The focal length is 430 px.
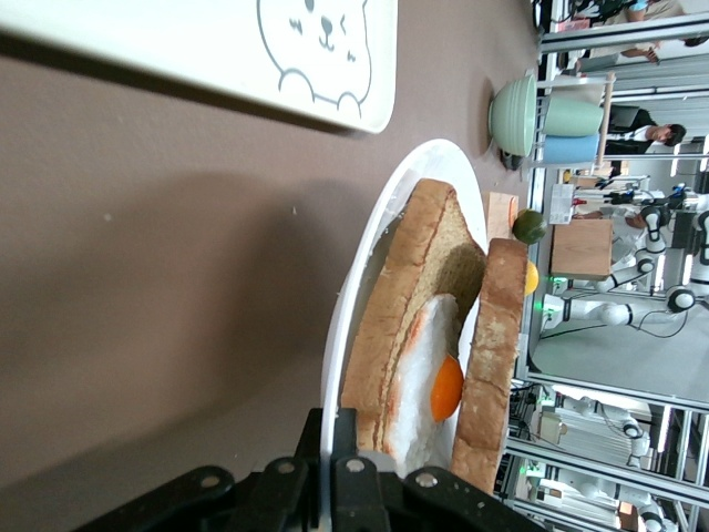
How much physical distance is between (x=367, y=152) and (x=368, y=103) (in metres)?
0.033

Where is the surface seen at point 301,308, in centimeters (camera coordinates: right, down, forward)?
(-3.2, 2.1, 24.5)

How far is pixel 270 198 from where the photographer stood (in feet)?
0.693

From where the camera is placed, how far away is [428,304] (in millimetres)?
191

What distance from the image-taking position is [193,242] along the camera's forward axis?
0.170 metres

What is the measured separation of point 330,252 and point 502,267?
114mm

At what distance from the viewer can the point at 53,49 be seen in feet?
0.393

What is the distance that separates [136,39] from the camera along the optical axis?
0.138 metres

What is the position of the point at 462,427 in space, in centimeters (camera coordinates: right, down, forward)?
(4.2, 6.3, 17.2)

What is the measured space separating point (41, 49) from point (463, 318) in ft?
0.628

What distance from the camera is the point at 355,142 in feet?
0.930

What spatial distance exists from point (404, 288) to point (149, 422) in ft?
0.362

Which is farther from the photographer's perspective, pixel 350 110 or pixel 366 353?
pixel 350 110

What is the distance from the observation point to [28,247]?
118mm

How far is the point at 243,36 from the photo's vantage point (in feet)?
0.590

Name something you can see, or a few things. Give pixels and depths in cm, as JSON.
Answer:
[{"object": "egg slice", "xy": [421, 381], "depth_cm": 18.7}, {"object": "plate", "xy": [366, 255], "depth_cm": 15.1}]

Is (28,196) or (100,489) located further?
(100,489)

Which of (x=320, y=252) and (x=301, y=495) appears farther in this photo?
(x=320, y=252)
